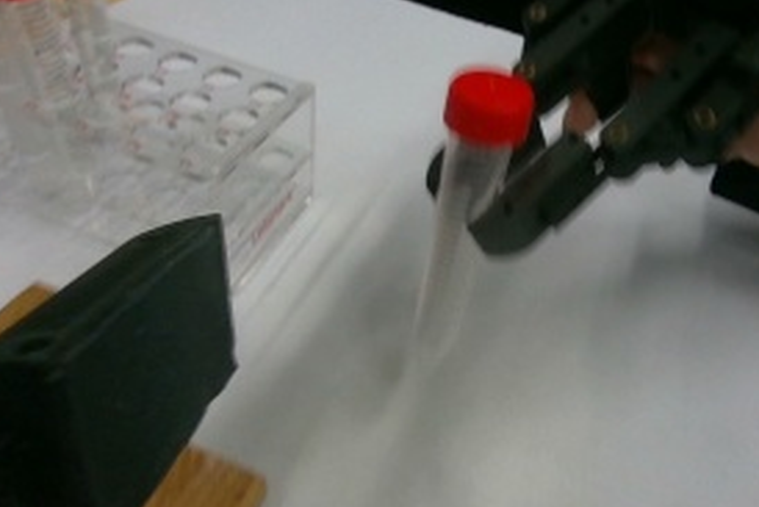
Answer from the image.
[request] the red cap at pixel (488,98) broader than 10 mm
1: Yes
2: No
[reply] 1
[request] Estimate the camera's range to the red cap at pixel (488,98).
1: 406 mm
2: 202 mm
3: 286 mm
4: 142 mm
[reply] 4
